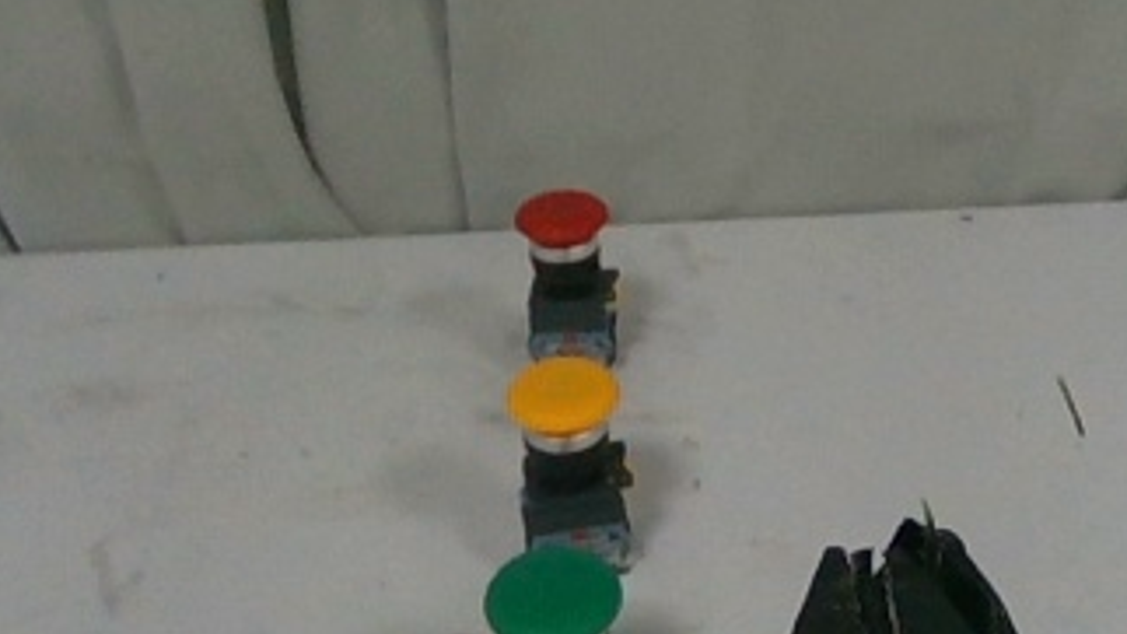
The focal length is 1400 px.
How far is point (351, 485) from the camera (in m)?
0.543
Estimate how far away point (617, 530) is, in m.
0.475
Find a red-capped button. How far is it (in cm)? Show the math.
Location: (561, 218)
Edges: (516, 220), (607, 220)
Apparent span = 607 − 516 = 91 px
True span ≈ 3.6 cm
Depth = focal length × true span ÷ apparent span = 1400 × 3.6 ÷ 91 = 55.4 cm
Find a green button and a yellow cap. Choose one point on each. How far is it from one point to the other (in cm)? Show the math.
Green button: pixel (551, 597), depth ≈ 38.8 cm
Yellow cap: pixel (568, 394), depth ≈ 46.4 cm
Gap in the image plane ≈ 4.9 cm
Depth gap = 46.4 − 38.8 = 7.6 cm
Total distance = √(gap in the image plane² + depth gap²) = √(4.9² + 7.6²) = 9.0 cm
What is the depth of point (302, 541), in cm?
51.7
